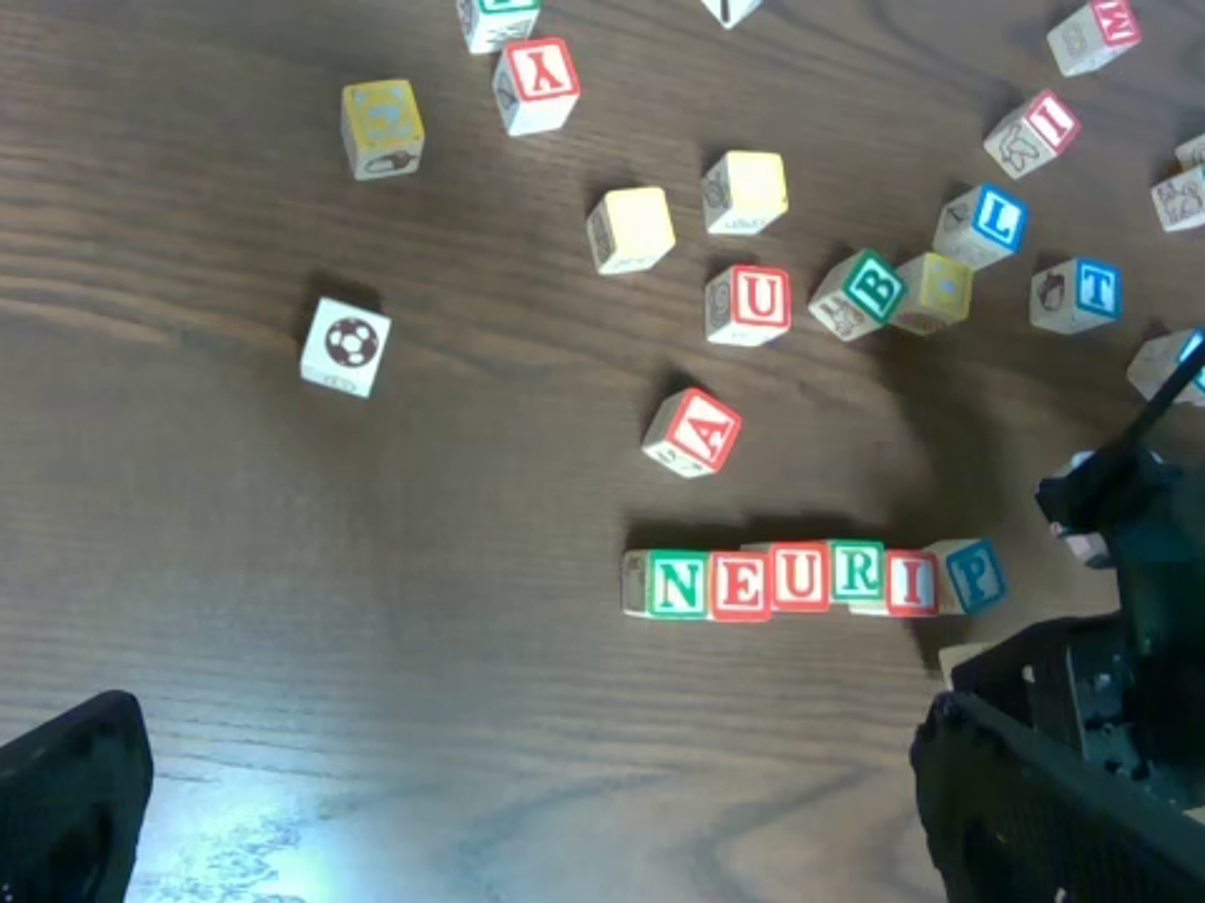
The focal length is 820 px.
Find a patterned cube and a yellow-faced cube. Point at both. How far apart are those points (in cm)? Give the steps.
Patterned cube: at (751, 289), depth ≈ 38.8 cm
Yellow-faced cube: at (382, 126), depth ≈ 35.5 cm
Gap in the image plane ≈ 18.2 cm
Depth gap = 38.8 − 35.5 = 3.3 cm
Total distance = √(gap in the image plane² + depth gap²) = √(18.2² + 3.3²) = 18.5 cm
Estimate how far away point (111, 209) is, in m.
0.348
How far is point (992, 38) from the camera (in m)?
0.489
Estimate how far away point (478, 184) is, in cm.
39.2
